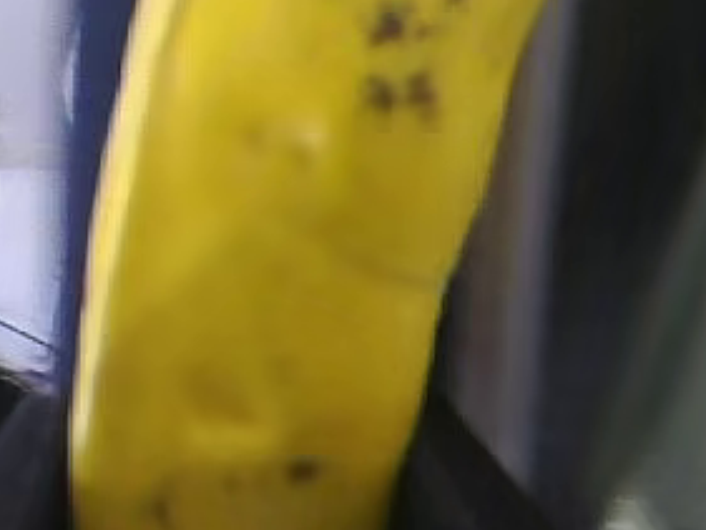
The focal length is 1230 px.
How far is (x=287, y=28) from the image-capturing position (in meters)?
0.083

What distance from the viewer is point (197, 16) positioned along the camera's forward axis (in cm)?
8.2

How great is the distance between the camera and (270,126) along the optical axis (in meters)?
0.085

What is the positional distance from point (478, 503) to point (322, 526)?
0.012 metres

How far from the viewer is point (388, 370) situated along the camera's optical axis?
0.092m

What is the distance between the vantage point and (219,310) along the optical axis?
87 millimetres

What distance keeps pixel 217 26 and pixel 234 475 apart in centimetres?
3.2

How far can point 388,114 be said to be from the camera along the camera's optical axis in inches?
3.40

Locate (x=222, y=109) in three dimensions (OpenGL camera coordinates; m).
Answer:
(-0.009, 0.011, -0.084)

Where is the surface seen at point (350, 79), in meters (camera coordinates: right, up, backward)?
(0.000, 0.013, -0.085)

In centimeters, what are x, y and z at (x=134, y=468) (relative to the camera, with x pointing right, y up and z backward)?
(-1.6, -1.5, -8.8)

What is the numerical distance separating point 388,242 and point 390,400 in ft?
0.040

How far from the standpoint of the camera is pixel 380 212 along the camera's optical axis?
0.291 feet

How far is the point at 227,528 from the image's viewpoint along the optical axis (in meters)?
0.090

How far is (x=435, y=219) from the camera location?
0.298 feet
